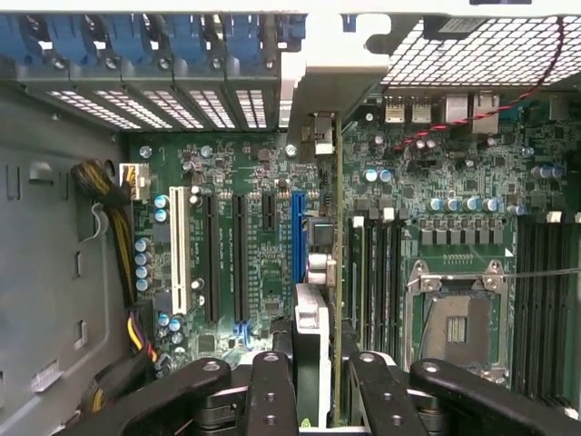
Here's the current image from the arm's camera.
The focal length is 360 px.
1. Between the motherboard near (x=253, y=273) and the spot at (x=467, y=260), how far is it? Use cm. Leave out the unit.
15.6
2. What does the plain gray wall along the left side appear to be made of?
It appears to be made of sheet metal.
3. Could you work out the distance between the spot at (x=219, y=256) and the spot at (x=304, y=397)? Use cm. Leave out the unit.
14.5
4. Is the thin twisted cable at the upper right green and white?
No, it is red and black.
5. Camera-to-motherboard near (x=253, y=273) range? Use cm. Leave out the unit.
25.5
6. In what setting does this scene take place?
The scene is the interior of an opened computer chassis containing electronic components.
